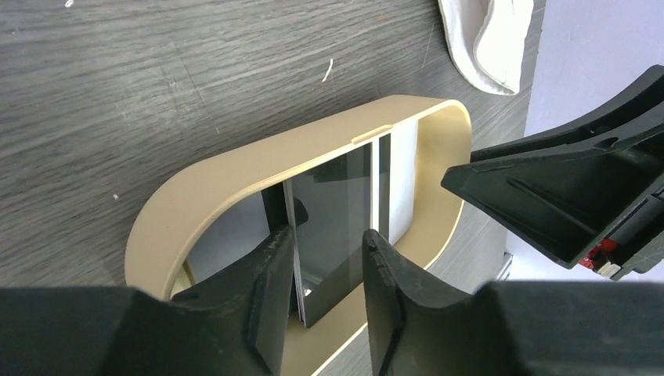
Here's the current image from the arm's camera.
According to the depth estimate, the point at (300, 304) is 0.162 m from the camera.
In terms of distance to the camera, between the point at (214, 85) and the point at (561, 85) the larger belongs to the point at (561, 85).
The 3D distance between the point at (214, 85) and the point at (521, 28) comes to 0.257 m.
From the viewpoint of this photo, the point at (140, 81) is 0.108 m away.
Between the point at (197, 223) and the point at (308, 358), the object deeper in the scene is the point at (308, 358).
